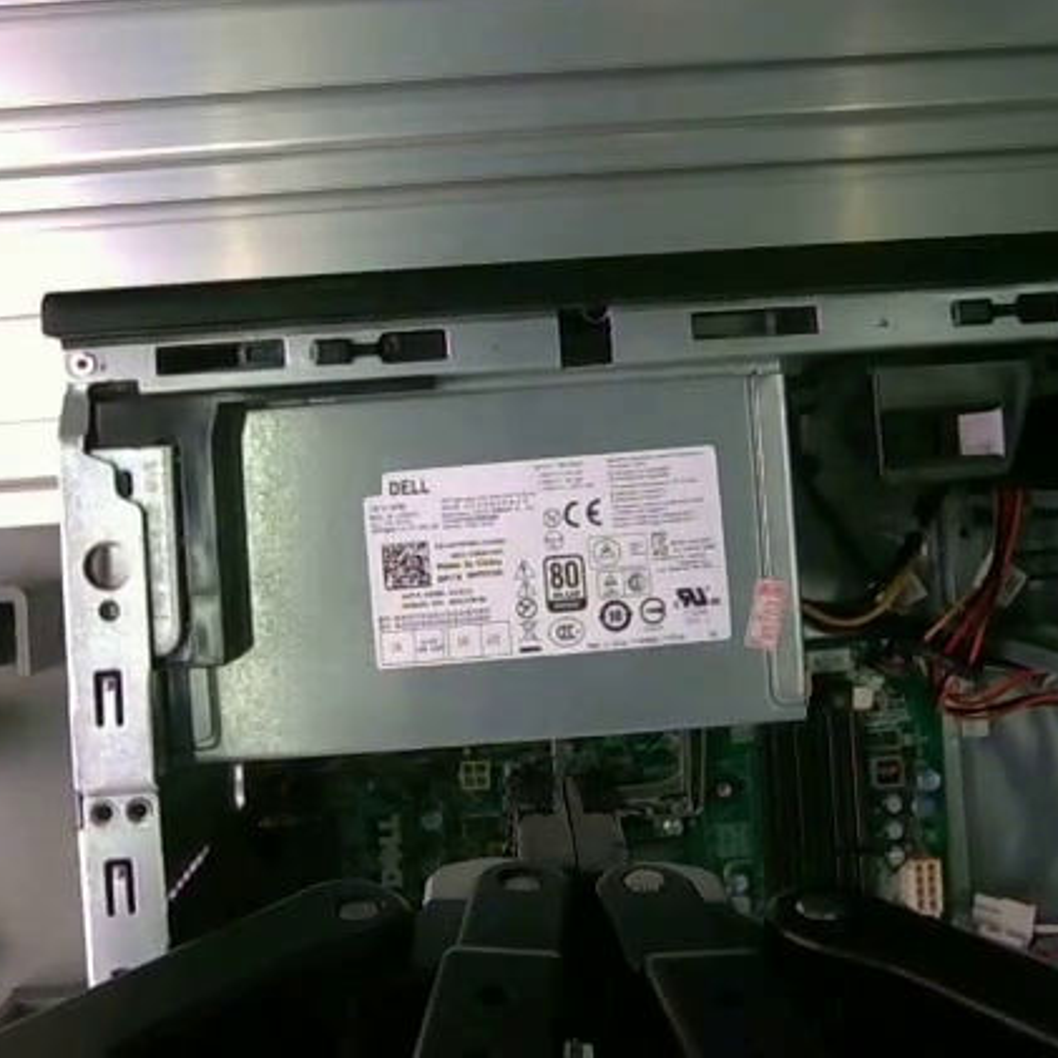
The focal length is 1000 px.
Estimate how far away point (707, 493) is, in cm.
21.6
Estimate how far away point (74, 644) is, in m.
0.199
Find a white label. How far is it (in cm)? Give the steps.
Pixel: (584, 554)
Edge pixels: (371, 571), (722, 543)
Apparent size = sqrt((722 - 371)^2 + (571 - 543)^2) = 352 px
True size: about 7.6 cm
Depth = focal length * true size / apparent size = 1000 * 7.6 / 352 = 21.6 cm
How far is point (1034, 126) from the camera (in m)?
0.377
